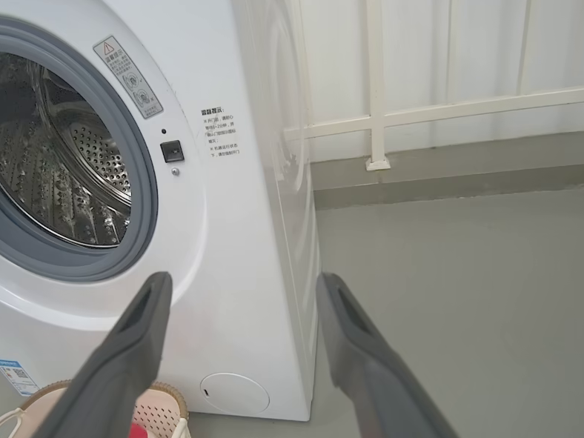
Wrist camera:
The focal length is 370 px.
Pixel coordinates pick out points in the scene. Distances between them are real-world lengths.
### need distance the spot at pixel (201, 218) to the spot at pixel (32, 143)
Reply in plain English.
The direct distance between the spot at pixel (201, 218) and the spot at pixel (32, 143) works out to 0.473 metres.

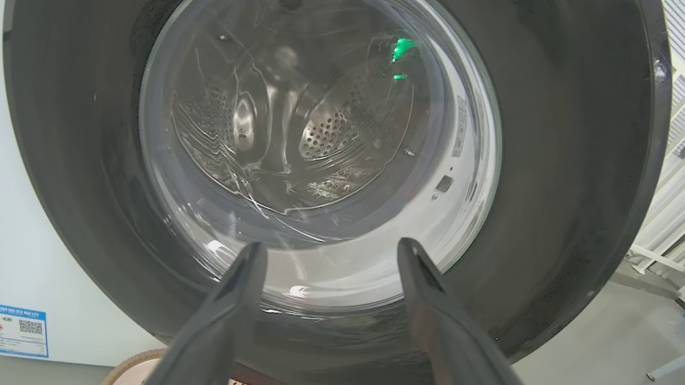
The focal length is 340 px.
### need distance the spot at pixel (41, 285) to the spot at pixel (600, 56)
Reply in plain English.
The direct distance between the spot at pixel (41, 285) and the spot at pixel (600, 56) works out to 0.561 metres.

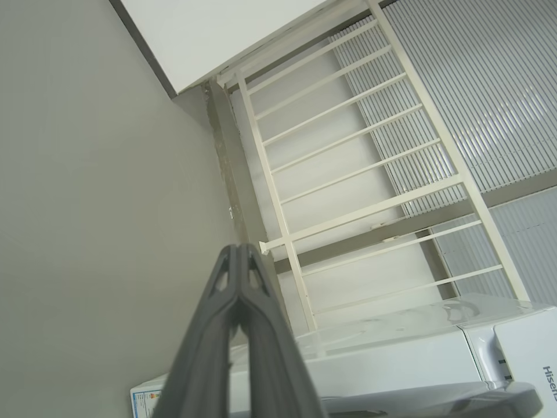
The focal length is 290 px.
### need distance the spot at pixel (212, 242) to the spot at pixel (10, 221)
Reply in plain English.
The direct distance between the spot at pixel (212, 242) and the spot at pixel (10, 221) works out to 0.732 metres.

